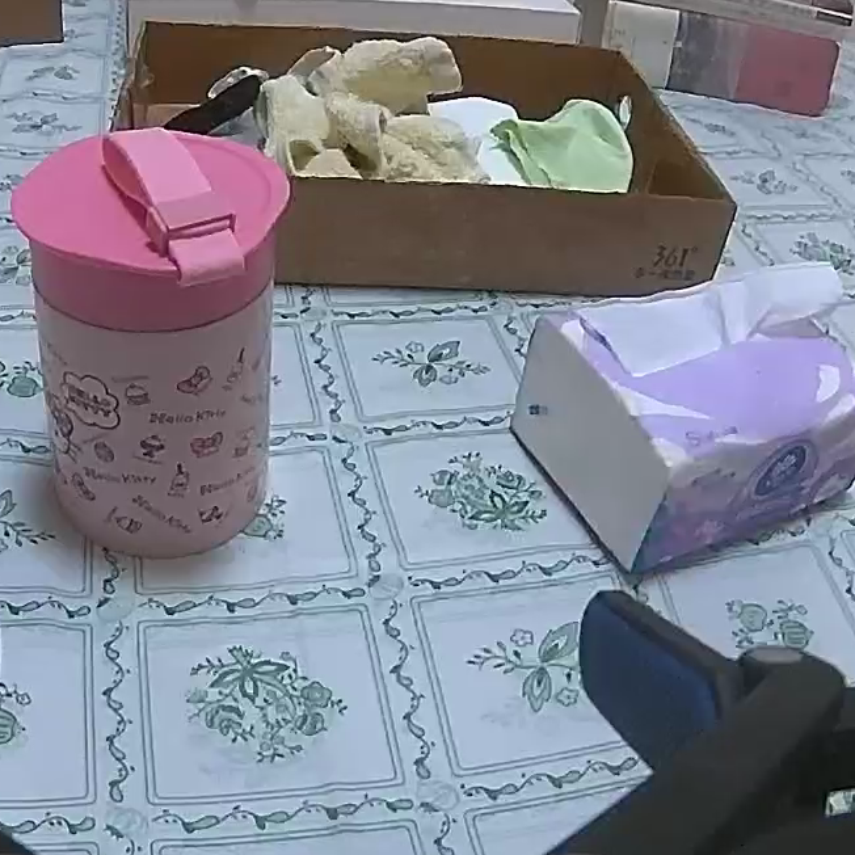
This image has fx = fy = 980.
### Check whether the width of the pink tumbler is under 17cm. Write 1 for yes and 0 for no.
1

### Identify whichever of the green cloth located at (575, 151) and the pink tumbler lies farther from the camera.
The green cloth

